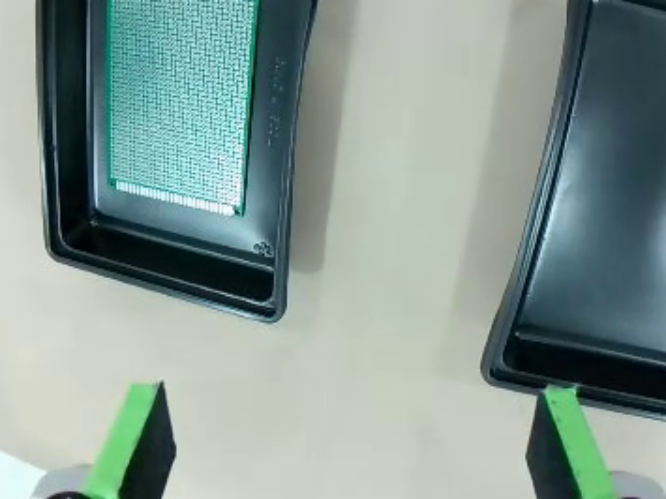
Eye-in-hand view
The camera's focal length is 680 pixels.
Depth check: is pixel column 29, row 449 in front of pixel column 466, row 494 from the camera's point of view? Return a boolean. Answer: False
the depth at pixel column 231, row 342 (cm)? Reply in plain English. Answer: Pixel column 231, row 342 lies at roughly 37.2 cm from the camera.
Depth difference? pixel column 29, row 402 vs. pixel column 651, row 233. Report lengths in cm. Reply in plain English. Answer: Depth-wise, pixel column 29, row 402 exceeds pixel column 651, row 233 by 16.7 cm.
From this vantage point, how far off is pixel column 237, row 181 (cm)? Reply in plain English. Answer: The camera depth at pixel column 237, row 181 is 32.8 cm.
